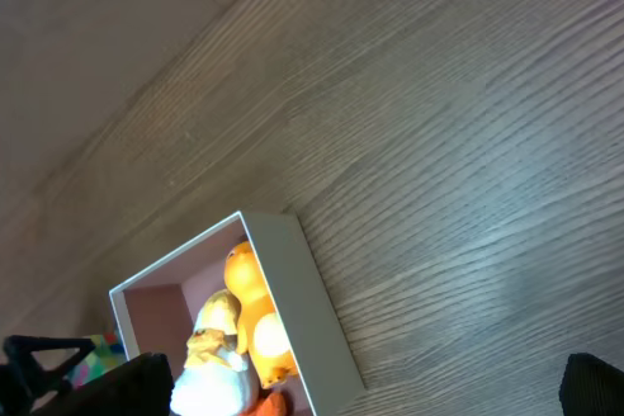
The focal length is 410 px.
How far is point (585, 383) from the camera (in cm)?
8.5
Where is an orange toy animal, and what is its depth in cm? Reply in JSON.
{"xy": [260, 330], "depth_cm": 37.0}
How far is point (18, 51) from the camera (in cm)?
42.9
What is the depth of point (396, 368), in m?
0.392
